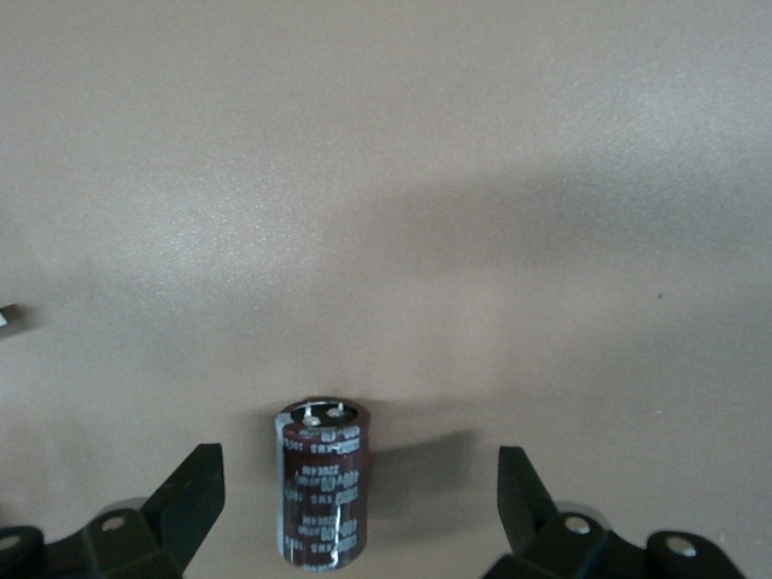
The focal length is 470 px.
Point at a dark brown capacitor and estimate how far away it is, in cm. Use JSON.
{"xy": [325, 489], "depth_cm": 13.9}
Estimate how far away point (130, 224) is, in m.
0.162
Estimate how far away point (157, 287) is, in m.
0.165
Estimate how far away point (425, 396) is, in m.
0.163
